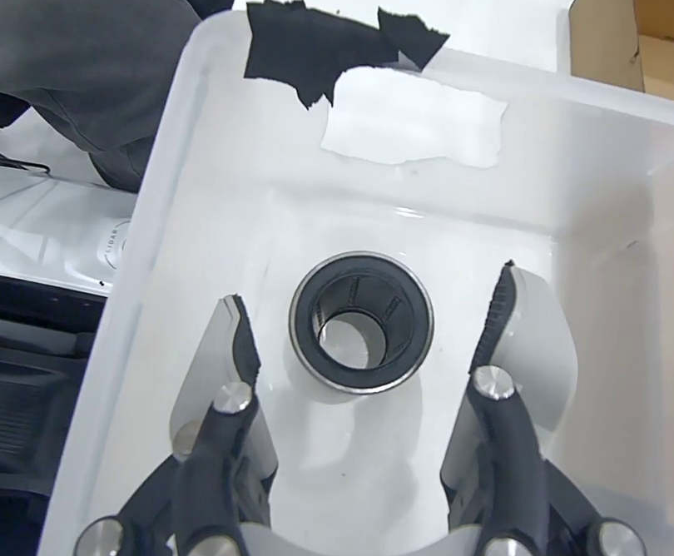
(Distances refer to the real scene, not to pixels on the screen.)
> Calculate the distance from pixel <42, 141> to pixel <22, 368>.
0.287 m
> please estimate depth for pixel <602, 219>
0.189 m
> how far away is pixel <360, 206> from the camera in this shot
0.230 m
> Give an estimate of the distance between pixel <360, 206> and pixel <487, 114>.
0.092 m
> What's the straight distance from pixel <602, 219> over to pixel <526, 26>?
0.172 m
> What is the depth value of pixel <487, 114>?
0.154 m
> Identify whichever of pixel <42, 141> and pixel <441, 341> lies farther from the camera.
pixel <42, 141>
